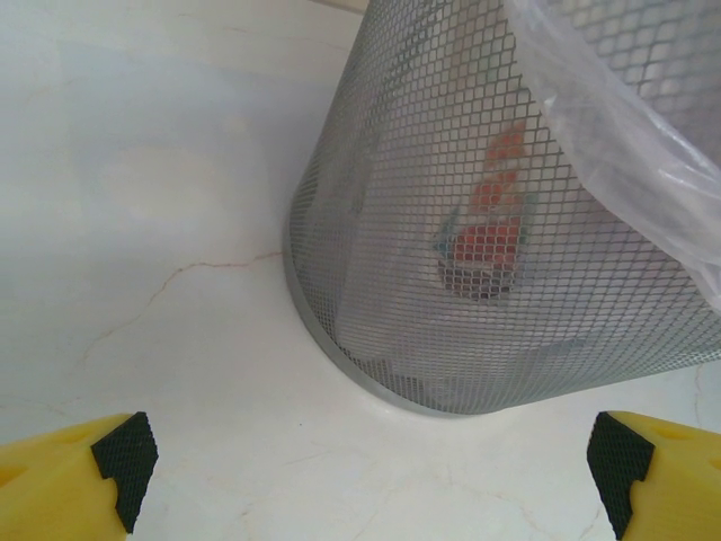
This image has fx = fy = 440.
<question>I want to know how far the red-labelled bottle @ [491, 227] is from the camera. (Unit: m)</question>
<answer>Around 0.144 m.</answer>
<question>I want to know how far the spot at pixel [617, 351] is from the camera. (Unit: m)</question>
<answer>Around 0.155 m.</answer>
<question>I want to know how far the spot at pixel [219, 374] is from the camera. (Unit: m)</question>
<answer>Around 0.227 m.</answer>
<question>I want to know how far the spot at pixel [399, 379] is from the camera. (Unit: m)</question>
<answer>Around 0.237 m.</answer>
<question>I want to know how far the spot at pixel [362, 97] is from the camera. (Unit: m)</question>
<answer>Around 0.179 m.</answer>
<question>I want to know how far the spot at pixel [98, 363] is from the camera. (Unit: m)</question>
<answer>Around 0.207 m.</answer>
